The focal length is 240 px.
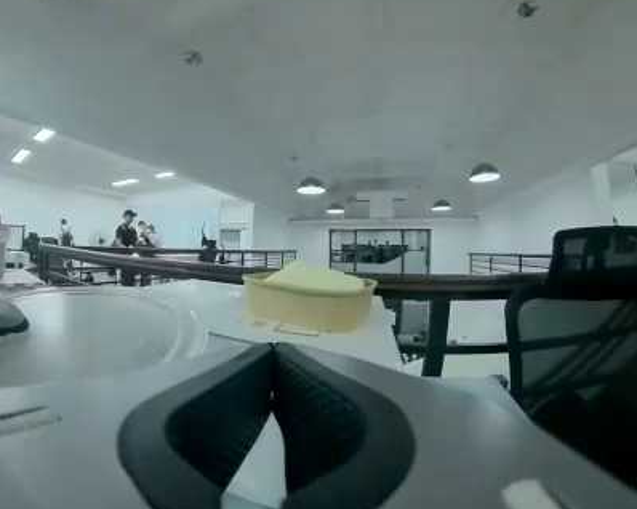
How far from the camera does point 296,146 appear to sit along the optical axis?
13.844 feet

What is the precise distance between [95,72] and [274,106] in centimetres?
246.9

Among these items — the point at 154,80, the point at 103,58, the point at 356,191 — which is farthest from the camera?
the point at 356,191

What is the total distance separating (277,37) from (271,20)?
0.783 ft

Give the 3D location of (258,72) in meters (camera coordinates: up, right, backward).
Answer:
(2.369, -0.711, -2.580)

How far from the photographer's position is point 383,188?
5752 mm

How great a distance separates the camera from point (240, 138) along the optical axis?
146.42 inches

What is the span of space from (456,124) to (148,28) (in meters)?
4.64

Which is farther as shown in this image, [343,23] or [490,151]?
[490,151]

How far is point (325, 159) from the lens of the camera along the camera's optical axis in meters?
4.67

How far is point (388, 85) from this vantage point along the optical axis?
288.9cm

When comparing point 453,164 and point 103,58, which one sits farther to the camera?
point 453,164

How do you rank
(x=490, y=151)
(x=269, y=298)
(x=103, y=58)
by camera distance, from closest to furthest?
(x=269, y=298), (x=103, y=58), (x=490, y=151)

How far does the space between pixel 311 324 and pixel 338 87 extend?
3.56m

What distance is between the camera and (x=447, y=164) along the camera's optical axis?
15.312 ft

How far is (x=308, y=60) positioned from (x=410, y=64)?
1319 millimetres

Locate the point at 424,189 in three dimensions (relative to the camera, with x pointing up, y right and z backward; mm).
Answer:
(1535, 2654, -5743)

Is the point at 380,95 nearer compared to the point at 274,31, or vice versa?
the point at 274,31

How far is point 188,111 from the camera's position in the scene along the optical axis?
8.839 ft

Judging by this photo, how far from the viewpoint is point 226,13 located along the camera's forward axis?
5.626 ft

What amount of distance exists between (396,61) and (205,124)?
2.81 m

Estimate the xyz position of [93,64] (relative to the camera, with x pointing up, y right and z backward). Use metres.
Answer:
(1.996, -2.319, -1.410)

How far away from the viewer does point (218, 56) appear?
224.0 cm
